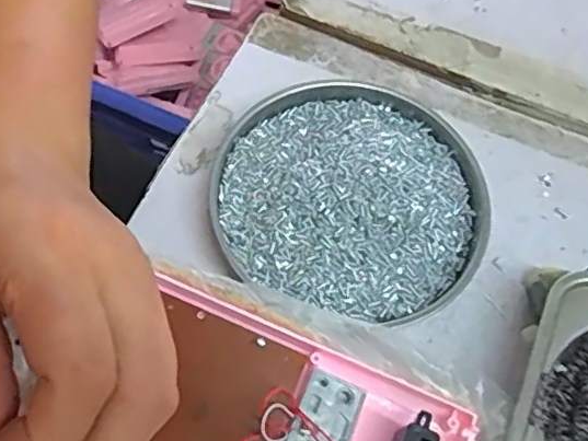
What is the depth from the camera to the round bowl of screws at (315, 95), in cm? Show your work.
Edges: (208, 202), (490, 202)
Physical size across the view ~ 14.4 cm
Size in pixels = 490 - 208 = 282 px
Focal length ~ 660 px
Distance = focal length * physical size / size in pixels = 660 * 14.4 / 282 = 33.7 cm
